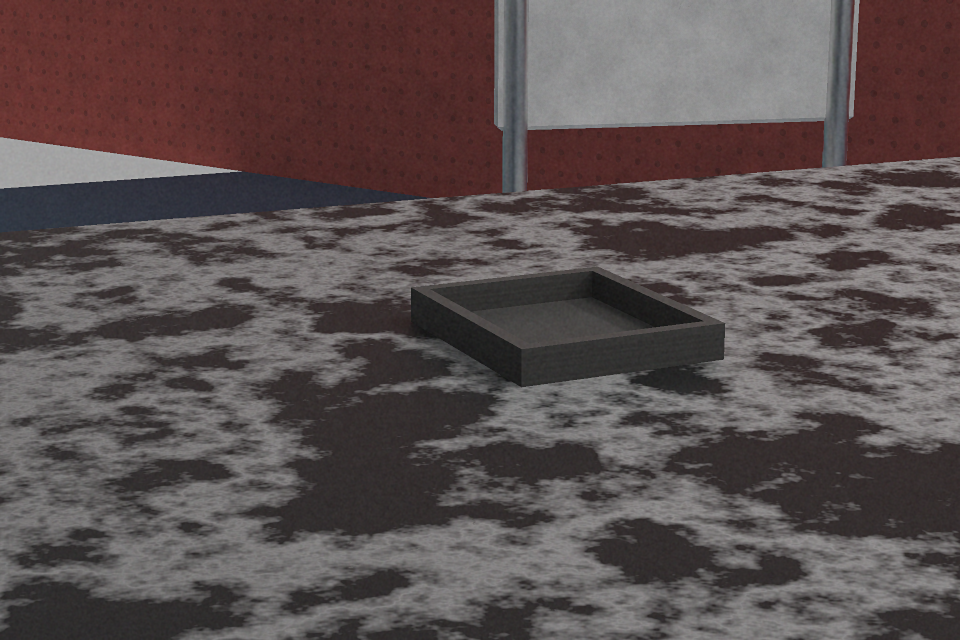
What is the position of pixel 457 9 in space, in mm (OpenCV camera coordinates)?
(-54, -746, 4816)

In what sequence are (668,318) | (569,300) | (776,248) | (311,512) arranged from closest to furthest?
(311,512), (668,318), (569,300), (776,248)

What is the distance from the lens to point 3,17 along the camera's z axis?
223.98 inches

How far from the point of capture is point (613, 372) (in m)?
0.75

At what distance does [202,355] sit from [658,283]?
219 mm

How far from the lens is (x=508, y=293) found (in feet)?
2.73

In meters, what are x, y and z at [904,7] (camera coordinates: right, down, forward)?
(0.886, -0.652, 4.187)

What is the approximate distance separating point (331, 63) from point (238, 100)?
0.33 m

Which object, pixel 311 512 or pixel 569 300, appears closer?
pixel 311 512

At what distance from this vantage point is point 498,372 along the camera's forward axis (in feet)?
2.46

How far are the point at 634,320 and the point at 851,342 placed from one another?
8.7cm

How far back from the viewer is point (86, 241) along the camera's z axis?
0.96 meters

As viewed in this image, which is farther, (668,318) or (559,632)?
(668,318)

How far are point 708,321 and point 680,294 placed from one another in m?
0.10

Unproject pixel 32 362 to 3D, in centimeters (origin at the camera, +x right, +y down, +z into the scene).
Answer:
(-17.0, 1.6, 76.2)

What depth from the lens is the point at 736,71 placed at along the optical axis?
2.28m

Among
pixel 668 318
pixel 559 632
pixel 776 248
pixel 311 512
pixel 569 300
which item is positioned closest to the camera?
pixel 559 632

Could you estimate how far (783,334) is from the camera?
80.4 cm

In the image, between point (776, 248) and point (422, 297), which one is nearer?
point (422, 297)

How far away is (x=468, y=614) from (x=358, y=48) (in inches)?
179.05

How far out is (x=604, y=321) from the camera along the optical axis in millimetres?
810

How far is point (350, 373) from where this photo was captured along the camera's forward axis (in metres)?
0.75

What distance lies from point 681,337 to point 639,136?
3.89 meters
